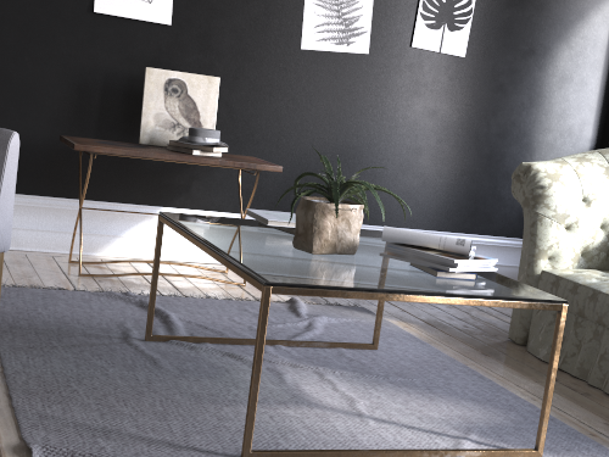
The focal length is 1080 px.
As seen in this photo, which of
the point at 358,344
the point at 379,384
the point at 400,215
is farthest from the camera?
the point at 400,215

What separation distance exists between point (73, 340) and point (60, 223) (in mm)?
2132

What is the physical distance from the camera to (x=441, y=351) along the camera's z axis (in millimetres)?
5186

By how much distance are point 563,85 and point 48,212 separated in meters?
3.62

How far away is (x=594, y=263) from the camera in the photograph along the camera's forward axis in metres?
5.59

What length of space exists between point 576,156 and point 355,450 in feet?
9.36

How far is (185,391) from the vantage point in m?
3.96

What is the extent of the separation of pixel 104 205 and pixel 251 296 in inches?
48.4

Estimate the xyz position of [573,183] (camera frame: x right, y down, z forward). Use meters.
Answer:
(1.40, -0.23, 5.56)

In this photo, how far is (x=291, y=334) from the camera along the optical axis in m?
5.11

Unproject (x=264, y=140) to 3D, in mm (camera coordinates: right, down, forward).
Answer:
(-247, -553, 6879)

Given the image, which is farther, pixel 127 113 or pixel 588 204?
pixel 127 113

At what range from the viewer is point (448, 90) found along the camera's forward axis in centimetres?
726

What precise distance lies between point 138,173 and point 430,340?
2242mm

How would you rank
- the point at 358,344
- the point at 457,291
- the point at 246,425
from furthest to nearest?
1. the point at 358,344
2. the point at 457,291
3. the point at 246,425

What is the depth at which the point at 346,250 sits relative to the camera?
3.99 meters

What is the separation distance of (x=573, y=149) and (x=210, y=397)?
4.54m

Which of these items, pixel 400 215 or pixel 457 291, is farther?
pixel 400 215

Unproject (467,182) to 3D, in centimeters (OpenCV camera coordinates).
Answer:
(112, -32, 742)

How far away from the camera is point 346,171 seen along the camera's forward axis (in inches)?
280

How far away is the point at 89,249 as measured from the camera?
21.6 feet

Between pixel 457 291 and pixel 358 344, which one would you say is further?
pixel 358 344

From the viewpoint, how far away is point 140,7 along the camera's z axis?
6.47 metres
